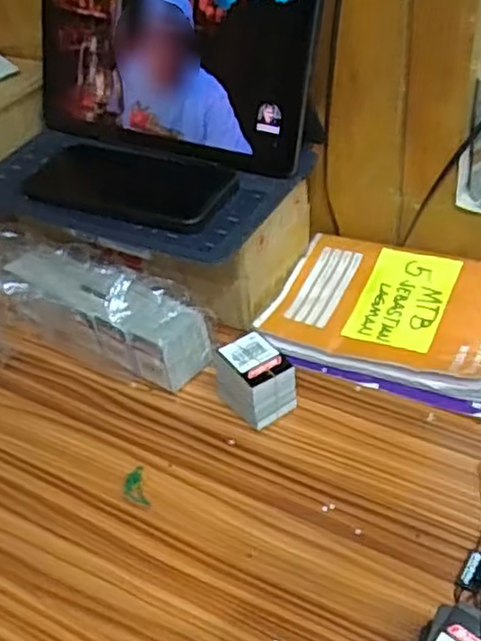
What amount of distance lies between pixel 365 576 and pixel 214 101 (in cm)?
39.1

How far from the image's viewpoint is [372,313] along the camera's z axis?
58.7 cm

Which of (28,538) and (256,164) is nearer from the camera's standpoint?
(28,538)

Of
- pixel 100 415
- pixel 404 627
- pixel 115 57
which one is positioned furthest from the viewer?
pixel 115 57

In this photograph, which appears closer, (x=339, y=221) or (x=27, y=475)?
(x=27, y=475)

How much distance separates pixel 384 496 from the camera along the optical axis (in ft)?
1.540

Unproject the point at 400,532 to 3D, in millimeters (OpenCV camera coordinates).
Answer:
(105, 139, 446)

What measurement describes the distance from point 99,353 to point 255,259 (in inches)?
6.22

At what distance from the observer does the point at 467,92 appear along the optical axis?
540mm

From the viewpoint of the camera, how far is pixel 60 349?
0.610 m

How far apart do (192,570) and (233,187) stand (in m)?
0.300

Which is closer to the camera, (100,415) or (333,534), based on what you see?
(333,534)

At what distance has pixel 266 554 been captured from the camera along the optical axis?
446mm

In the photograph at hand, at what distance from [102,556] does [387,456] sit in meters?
0.210

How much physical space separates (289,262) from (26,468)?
0.934 feet

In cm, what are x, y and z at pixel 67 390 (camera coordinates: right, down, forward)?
(-14.4, 5.9, 57.8)

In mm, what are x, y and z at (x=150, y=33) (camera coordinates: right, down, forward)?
(-75, -238, 602)

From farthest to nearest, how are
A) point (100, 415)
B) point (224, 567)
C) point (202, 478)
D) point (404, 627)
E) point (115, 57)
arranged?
point (115, 57) → point (100, 415) → point (202, 478) → point (224, 567) → point (404, 627)

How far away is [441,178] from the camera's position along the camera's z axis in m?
0.581

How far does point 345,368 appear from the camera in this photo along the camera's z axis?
55.9cm

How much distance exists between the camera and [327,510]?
466 millimetres

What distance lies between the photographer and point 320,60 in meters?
0.545

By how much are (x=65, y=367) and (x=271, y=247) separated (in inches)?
7.99
